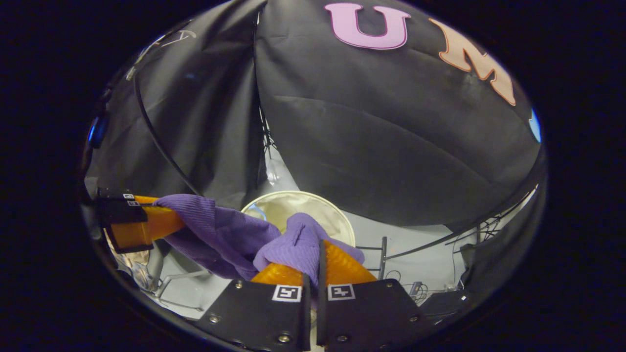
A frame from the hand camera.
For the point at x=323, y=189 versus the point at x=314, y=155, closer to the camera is the point at x=314, y=155.
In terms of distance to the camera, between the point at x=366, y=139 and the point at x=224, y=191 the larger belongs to the point at x=224, y=191.
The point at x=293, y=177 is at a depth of 788 millimetres.
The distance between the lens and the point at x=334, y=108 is 483 millimetres.
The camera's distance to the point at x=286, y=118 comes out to 559 millimetres.
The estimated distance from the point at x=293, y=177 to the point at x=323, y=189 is 168 millimetres.
